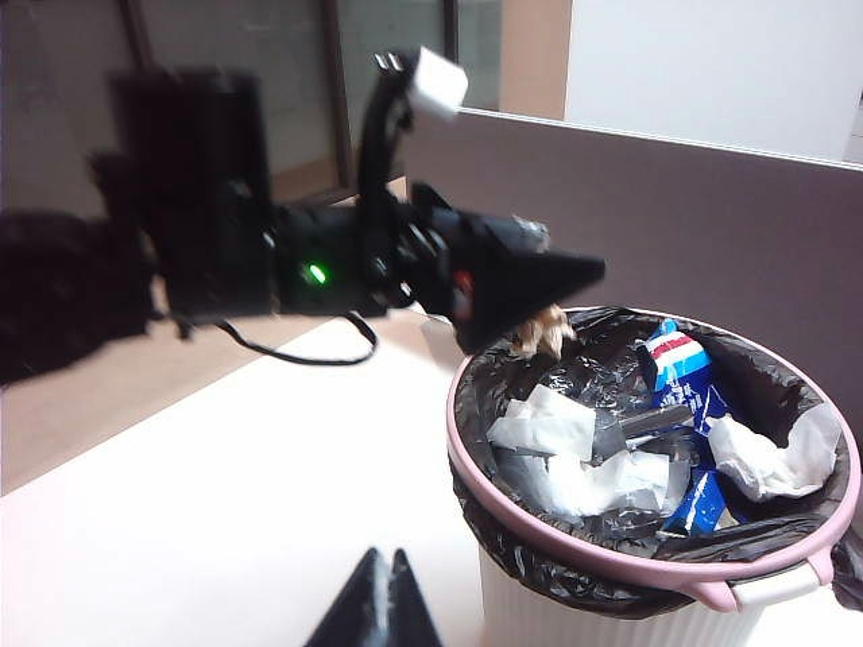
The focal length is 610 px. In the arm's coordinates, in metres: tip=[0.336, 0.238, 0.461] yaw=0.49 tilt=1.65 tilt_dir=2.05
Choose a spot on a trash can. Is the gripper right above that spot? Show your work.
Trash can: at (526, 553)
Spot straight below the gripper: below the picture
Offset right in the picture: about 0.041 m
Offset up in the picture: about 0.163 m
Picture right, in the arm's axes = (cos(yaw), sin(yaw)) = (cos(0.49), sin(0.49)) = (0.882, 0.471)
Picture up, in the arm's axes = (-sin(yaw), cos(yaw)) = (-0.471, 0.882)
Move = offset right * picture right + offset up * picture up = 0.041 * (0.882, 0.471) + 0.163 * (-0.471, 0.882) = (-0.041, 0.163) m
New position = tip + move = (0.336, 0.238) + (-0.041, 0.163) = (0.295, 0.401) m
Length of the move = sqrt((-0.041)^2 + 0.163^2) = 0.168 m
Lined up (within 0.02 m)? 0.168 >= 0.02, so no
